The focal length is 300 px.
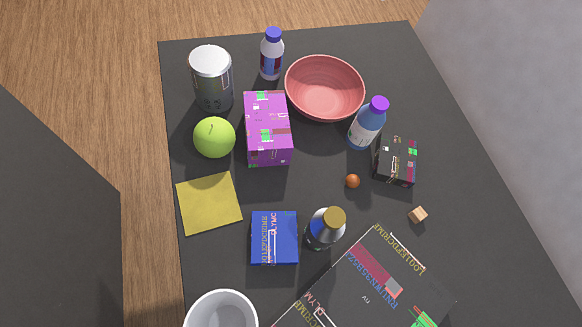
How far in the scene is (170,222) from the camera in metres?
1.237

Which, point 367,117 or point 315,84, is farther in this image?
point 315,84

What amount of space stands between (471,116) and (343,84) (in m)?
0.324

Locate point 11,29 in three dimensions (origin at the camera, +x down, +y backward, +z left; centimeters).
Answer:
(-70.6, -157.6, 147.2)

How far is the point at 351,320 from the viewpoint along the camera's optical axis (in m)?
0.424

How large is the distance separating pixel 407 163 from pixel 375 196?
0.290 feet

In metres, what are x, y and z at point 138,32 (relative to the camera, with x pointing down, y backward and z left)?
(-0.734, -1.672, 0.854)

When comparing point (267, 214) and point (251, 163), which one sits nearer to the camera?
point (267, 214)

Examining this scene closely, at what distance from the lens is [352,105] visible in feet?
2.001

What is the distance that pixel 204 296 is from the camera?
34.9cm

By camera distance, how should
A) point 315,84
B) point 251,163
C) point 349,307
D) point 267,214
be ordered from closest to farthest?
point 349,307, point 267,214, point 251,163, point 315,84

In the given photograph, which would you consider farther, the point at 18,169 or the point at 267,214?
the point at 18,169

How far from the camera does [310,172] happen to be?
55.7cm

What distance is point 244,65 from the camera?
65.2 cm

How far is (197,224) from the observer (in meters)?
0.487

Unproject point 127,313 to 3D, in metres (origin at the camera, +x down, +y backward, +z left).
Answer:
(0.541, -1.078, 0.588)

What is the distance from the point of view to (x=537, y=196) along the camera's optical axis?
1.923 ft

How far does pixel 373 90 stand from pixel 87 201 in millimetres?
932

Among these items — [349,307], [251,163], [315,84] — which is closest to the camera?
[349,307]

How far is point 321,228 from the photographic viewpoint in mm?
408

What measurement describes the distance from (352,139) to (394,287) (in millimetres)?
265

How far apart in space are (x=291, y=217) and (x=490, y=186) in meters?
0.408

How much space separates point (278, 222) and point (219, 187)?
124 mm
